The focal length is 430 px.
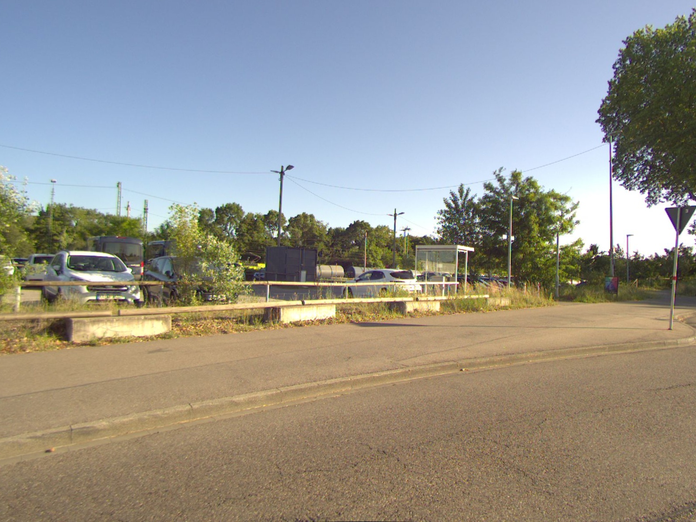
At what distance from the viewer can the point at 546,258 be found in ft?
79.6

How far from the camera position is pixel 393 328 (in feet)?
30.1

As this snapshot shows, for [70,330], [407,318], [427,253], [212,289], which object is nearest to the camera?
[70,330]

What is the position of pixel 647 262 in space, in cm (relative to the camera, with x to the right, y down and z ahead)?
(3463, 12, 4807)

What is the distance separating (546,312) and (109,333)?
1163 centimetres

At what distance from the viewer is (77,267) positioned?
10.9m

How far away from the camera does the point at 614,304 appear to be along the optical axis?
55.5ft

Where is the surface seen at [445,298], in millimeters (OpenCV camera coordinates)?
(3476, 1264, 15029)

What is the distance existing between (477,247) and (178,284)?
17.3m

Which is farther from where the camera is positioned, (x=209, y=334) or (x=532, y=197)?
(x=532, y=197)

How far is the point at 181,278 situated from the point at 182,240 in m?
0.94

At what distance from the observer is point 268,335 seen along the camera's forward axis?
801 centimetres

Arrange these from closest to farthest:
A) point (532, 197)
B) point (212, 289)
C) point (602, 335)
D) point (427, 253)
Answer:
1. point (602, 335)
2. point (212, 289)
3. point (532, 197)
4. point (427, 253)

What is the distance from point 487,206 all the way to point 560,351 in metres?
16.5

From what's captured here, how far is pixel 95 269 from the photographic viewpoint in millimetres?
11008

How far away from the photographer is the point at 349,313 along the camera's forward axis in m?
10.9

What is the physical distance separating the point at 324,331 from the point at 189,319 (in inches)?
116

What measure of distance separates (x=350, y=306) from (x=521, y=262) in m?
14.6

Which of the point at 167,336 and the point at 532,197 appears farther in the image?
the point at 532,197

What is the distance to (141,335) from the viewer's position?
7.78 m

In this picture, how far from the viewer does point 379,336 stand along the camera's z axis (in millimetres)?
8106

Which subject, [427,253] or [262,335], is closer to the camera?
[262,335]

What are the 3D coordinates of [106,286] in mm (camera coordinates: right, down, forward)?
(-5908, 613, 10786)
